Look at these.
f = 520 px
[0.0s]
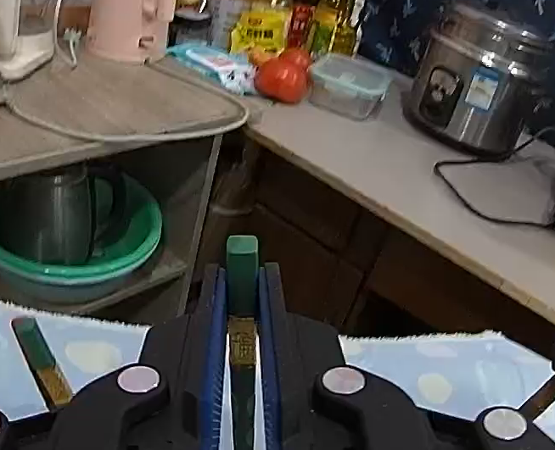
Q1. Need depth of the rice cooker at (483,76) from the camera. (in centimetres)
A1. The depth at the rice cooker at (483,76) is 85.3 cm.

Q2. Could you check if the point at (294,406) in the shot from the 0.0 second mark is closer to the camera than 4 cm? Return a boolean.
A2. False

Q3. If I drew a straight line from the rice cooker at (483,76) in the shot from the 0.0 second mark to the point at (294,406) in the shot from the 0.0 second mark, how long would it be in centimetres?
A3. The point at (294,406) in the shot from the 0.0 second mark lies at a distance from the rice cooker at (483,76) in the shot from the 0.0 second mark of about 90.0 cm.

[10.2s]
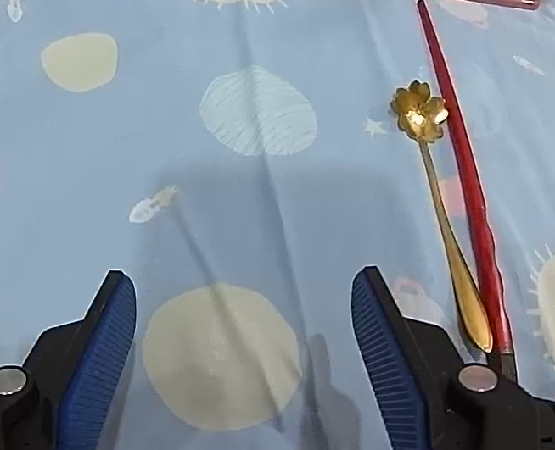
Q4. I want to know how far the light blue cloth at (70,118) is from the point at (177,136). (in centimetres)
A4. Straight-line distance, the light blue cloth at (70,118) to the point at (177,136): 4.3 cm.

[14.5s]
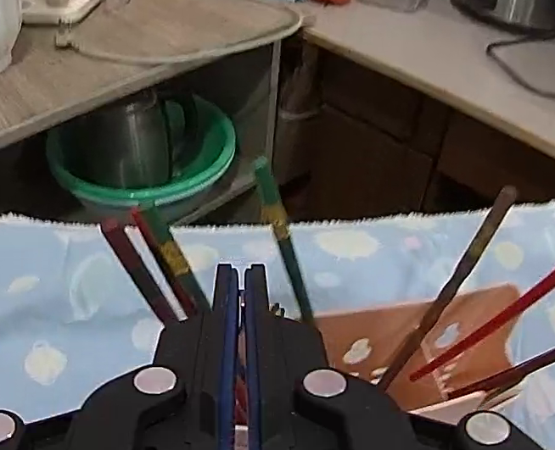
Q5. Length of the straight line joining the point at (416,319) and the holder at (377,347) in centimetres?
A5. The distance separating the point at (416,319) and the holder at (377,347) is roughly 3.2 cm.

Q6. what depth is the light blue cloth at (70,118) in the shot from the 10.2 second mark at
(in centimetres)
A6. The depth of the light blue cloth at (70,118) in the shot from the 10.2 second mark is 18.7 cm.

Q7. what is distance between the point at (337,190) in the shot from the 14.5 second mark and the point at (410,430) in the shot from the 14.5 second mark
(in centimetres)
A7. The 3D distance between the point at (337,190) in the shot from the 14.5 second mark and the point at (410,430) in the shot from the 14.5 second mark comes to 108.7 cm.

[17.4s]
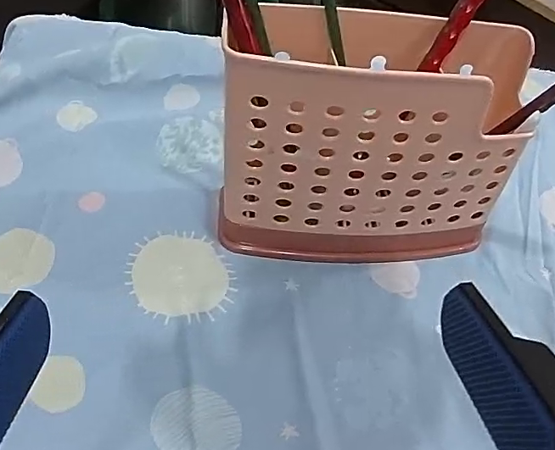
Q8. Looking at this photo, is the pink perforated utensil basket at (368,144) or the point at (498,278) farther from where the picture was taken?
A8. As for the pink perforated utensil basket at (368,144) and the point at (498,278), the farther away is the point at (498,278).

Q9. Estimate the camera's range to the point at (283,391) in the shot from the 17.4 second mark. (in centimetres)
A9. The picture puts the point at (283,391) in the shot from the 17.4 second mark at a depth of 28.3 cm.

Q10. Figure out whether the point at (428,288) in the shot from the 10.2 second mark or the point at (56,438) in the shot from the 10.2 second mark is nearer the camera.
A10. Between the point at (56,438) in the shot from the 10.2 second mark and the point at (428,288) in the shot from the 10.2 second mark, the one more in the foreground is the point at (56,438) in the shot from the 10.2 second mark.

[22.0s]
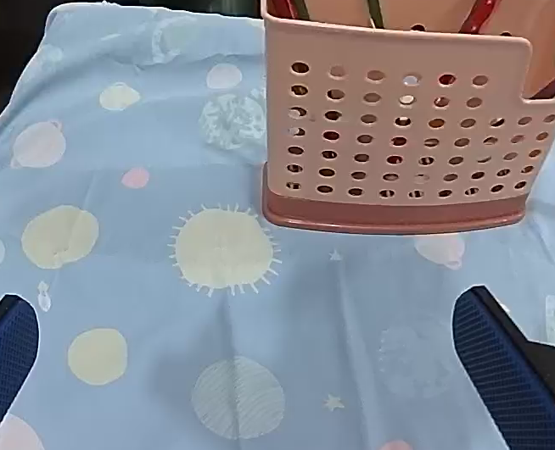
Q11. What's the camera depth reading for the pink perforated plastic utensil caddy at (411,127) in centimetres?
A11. The range from the camera to the pink perforated plastic utensil caddy at (411,127) is 27.4 cm.

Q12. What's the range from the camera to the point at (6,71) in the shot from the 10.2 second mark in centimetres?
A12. The depth at the point at (6,71) in the shot from the 10.2 second mark is 19.1 cm.

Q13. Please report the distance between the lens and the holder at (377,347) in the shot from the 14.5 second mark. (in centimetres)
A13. The range from the camera to the holder at (377,347) in the shot from the 14.5 second mark is 30.4 cm.

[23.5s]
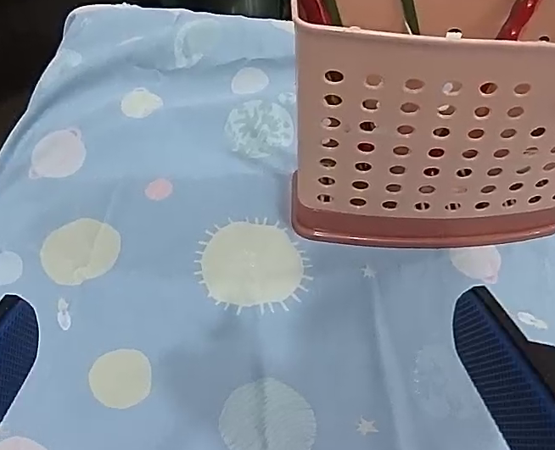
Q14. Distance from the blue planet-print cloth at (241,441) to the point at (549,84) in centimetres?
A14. The segment joining the point at (549,84) and the blue planet-print cloth at (241,441) has a length of 23.1 cm.

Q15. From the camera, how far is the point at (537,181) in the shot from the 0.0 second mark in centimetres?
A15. The camera sees the point at (537,181) in the shot from the 0.0 second mark at a depth of 93.4 cm.

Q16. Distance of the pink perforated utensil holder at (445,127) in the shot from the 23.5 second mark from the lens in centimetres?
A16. Looking through the camera, the pink perforated utensil holder at (445,127) in the shot from the 23.5 second mark is about 25.2 cm away.

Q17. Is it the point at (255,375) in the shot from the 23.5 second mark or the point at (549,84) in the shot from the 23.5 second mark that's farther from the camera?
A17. Between the point at (255,375) in the shot from the 23.5 second mark and the point at (549,84) in the shot from the 23.5 second mark, the more distant from the lens is the point at (255,375) in the shot from the 23.5 second mark.

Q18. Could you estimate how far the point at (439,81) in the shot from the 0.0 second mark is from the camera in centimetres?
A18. Relative to the camera, the point at (439,81) in the shot from the 0.0 second mark sits at a depth of 90.5 cm.

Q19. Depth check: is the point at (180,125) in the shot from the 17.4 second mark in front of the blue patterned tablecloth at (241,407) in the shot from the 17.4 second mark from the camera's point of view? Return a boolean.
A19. False

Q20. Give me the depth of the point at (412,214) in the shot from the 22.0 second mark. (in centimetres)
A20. The depth at the point at (412,214) in the shot from the 22.0 second mark is 32.9 cm.

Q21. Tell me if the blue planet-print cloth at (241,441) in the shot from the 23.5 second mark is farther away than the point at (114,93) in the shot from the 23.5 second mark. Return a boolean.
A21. False

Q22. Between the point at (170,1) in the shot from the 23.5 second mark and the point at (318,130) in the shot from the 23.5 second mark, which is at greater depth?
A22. Depth comparison of the point at (170,1) in the shot from the 23.5 second mark and the point at (318,130) in the shot from the 23.5 second mark: the farther is the point at (170,1) in the shot from the 23.5 second mark.

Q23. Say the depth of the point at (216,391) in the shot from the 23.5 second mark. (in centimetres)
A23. Along the camera's viewing axis, the point at (216,391) in the shot from the 23.5 second mark is 26.2 cm out.

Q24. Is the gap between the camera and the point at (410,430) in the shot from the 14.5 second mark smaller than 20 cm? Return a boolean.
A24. True

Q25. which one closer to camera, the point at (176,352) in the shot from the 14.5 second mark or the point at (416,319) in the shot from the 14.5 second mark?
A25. Weighing the point at (176,352) in the shot from the 14.5 second mark against the point at (416,319) in the shot from the 14.5 second mark for camera distance, the nearer is the point at (176,352) in the shot from the 14.5 second mark.

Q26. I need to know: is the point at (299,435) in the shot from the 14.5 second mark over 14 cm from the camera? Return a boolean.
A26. False

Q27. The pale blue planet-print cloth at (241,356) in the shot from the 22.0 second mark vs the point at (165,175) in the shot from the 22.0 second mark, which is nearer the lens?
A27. Comparing how far the pale blue planet-print cloth at (241,356) in the shot from the 22.0 second mark and the point at (165,175) in the shot from the 22.0 second mark are from the camera, the nearer is the pale blue planet-print cloth at (241,356) in the shot from the 22.0 second mark.

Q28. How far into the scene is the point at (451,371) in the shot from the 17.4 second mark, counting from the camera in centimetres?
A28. From where the picture was taken, the point at (451,371) in the shot from the 17.4 second mark is about 29.7 cm away.

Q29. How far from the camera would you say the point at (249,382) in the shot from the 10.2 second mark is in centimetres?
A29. The distance between the lens and the point at (249,382) in the shot from the 10.2 second mark is 15.1 cm.

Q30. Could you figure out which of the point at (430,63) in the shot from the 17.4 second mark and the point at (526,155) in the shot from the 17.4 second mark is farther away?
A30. Between the point at (430,63) in the shot from the 17.4 second mark and the point at (526,155) in the shot from the 17.4 second mark, the one lying at greater depth is the point at (526,155) in the shot from the 17.4 second mark.

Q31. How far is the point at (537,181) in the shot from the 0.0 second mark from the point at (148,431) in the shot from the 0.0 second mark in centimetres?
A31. The estimated distance from the point at (148,431) in the shot from the 0.0 second mark to the point at (537,181) in the shot from the 0.0 second mark is 101.6 cm.

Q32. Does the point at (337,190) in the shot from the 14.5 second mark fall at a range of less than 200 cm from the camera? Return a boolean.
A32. True

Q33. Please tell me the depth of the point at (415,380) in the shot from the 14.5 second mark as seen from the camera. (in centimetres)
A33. The point at (415,380) in the shot from the 14.5 second mark lies at roughly 30.1 cm from the camera.

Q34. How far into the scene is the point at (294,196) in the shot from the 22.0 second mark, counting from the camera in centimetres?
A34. The distance from the camera to the point at (294,196) in the shot from the 22.0 second mark is 32.6 cm.

